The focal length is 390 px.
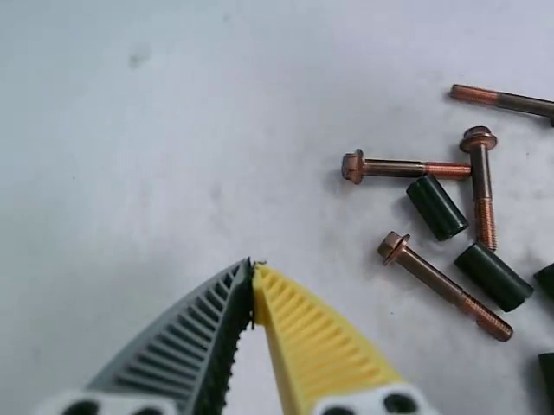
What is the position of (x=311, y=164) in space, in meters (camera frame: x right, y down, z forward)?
(0.019, -0.026, 0.234)

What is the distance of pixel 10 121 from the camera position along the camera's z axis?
0.255 meters

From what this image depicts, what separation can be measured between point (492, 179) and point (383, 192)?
0.064 meters

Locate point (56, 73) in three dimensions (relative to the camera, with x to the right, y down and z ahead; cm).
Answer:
(-15.5, -9.3, 27.3)

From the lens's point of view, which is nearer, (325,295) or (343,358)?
(343,358)

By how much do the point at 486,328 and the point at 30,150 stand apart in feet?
0.906

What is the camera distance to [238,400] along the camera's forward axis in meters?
0.179

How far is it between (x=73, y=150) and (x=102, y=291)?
97mm

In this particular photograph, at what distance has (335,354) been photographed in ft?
0.305

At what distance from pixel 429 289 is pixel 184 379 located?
15.3 cm

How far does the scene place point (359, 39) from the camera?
277 millimetres

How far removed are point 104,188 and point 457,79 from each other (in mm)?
234

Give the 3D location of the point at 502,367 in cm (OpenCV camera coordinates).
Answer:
(10.6, 7.5, 18.5)

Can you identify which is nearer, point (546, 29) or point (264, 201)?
point (264, 201)

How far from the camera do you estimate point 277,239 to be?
0.701ft

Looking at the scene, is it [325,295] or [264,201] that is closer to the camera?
[325,295]

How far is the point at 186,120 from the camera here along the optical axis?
251 mm

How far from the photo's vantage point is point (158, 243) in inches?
8.37

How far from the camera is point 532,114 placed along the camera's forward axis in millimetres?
245

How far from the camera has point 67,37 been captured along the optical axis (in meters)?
0.290

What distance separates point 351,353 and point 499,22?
0.289 m

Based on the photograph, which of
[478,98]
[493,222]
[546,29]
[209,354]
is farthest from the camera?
[546,29]

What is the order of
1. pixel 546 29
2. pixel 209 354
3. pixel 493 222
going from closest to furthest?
pixel 209 354
pixel 493 222
pixel 546 29
